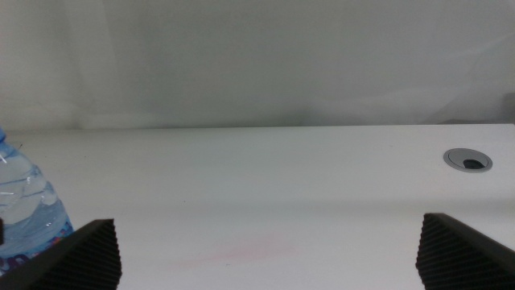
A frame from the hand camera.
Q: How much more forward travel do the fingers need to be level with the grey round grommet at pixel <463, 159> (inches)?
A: 13.6 in.
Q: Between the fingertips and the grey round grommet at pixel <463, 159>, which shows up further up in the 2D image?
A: The grey round grommet at pixel <463, 159>.
